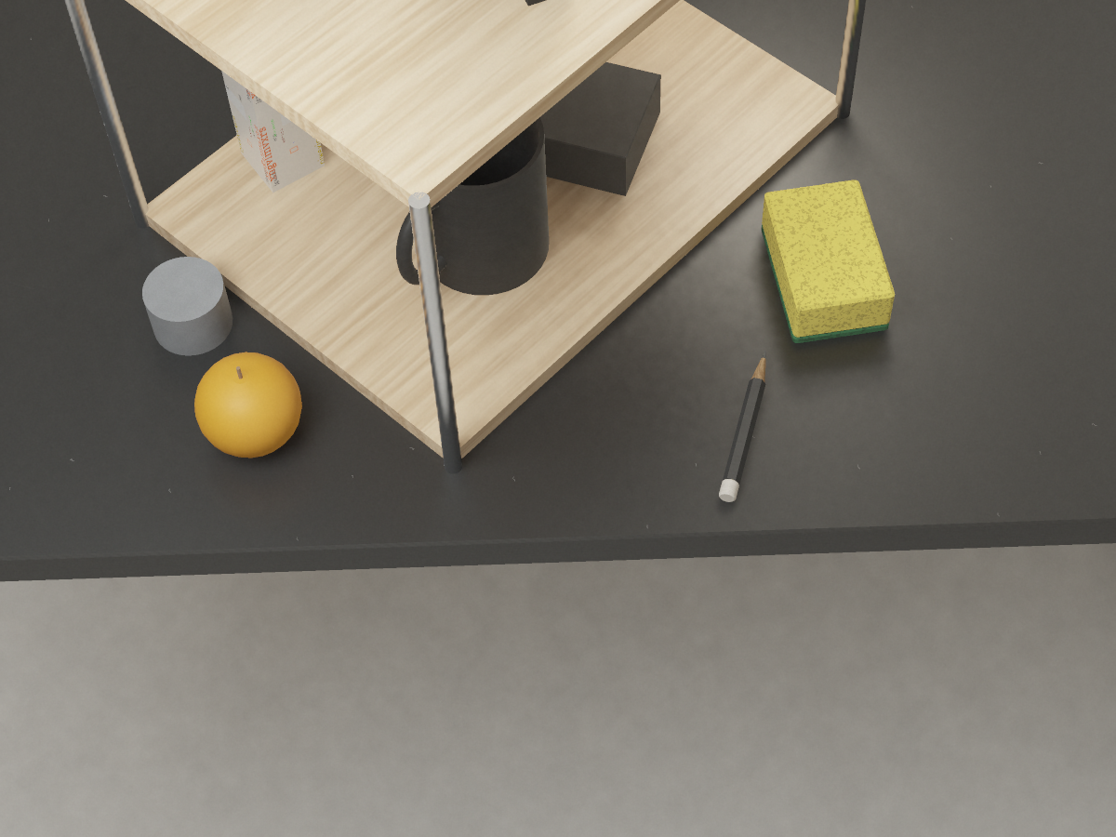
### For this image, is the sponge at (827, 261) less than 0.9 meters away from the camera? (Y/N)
N

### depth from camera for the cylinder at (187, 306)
I'd say 1.29 meters.

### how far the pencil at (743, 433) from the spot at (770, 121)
Around 0.26 meters, point to point.

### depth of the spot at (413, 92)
It's about 1.09 meters away.

